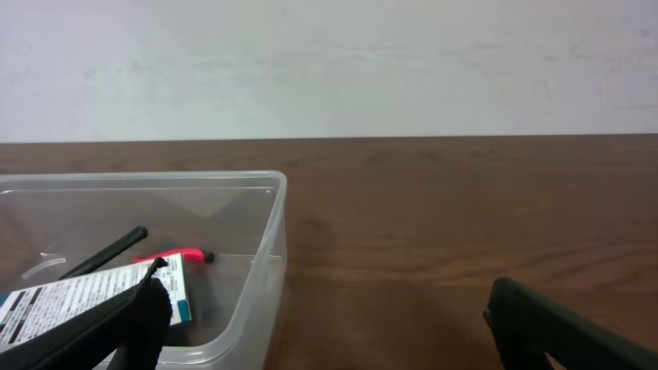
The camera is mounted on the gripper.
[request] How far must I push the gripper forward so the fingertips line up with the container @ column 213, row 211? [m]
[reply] ~0.220 m
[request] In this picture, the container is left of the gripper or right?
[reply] Left
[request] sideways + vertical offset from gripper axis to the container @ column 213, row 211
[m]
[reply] Left: 0.115 m, down: 0.093 m
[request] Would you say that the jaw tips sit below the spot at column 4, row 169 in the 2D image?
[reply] Yes
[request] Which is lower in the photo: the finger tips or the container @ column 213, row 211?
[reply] The finger tips
